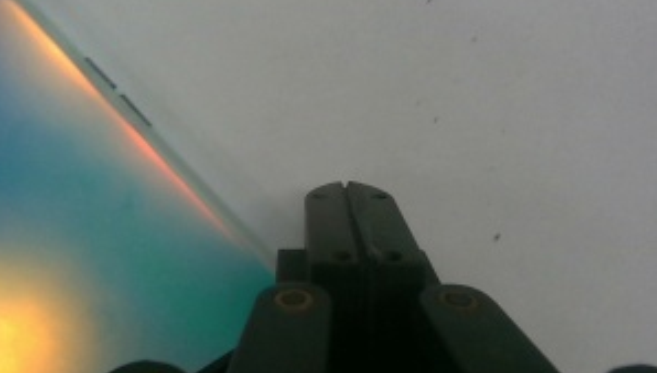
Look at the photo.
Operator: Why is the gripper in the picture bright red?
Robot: The gripper is not bright red; it is black.
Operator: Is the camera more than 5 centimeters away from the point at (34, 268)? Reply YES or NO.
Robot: YES
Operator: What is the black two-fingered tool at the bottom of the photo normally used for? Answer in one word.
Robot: Gripping
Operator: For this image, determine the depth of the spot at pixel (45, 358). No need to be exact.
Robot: 11 centimeters
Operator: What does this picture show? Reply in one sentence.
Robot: A closed black gripper points over a pale, lightly speckled surface, with a flat, thin-edged object glowing blue, green and orange at the left.
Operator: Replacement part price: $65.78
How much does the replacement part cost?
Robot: The replacement part costs $65.78.
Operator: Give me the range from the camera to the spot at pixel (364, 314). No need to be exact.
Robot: 8 centimeters
